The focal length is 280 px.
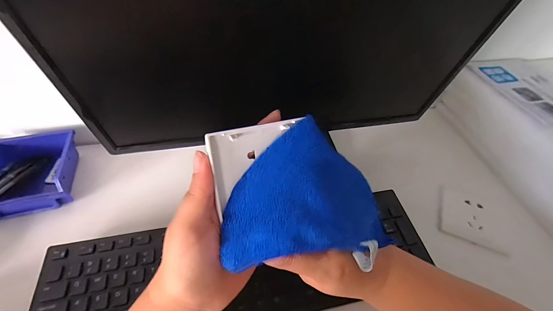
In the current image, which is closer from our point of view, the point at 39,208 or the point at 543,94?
the point at 39,208

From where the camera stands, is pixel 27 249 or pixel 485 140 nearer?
pixel 27 249

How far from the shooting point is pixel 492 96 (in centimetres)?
44.1

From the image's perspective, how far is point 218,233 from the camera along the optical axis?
20.4 centimetres

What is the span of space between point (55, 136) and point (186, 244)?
1.266 ft

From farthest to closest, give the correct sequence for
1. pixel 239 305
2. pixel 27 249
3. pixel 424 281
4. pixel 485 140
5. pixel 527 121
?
pixel 485 140, pixel 527 121, pixel 27 249, pixel 239 305, pixel 424 281

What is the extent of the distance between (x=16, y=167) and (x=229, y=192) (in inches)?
14.97

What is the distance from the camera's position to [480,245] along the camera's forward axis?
36.3 centimetres

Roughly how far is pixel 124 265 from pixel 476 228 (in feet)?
1.47

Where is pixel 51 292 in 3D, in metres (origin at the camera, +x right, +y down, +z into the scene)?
(-0.232, 0.141, 0.285)

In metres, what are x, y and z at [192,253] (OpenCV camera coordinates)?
(-0.057, 0.066, 0.187)

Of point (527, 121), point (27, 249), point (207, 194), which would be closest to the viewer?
point (207, 194)

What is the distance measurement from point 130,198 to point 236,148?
0.841ft

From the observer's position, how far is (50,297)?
0.926 feet

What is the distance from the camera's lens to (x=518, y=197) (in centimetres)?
40.9

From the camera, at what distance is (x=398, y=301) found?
0.826ft

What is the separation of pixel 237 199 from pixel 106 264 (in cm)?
20.7

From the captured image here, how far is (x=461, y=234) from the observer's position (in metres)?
0.38

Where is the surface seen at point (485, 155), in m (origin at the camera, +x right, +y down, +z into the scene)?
(0.342, 0.000, 0.452)

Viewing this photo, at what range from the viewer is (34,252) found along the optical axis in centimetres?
34.0

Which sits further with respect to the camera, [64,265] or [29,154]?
[29,154]

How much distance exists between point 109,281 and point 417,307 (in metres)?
0.31

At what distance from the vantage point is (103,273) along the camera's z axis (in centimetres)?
30.2
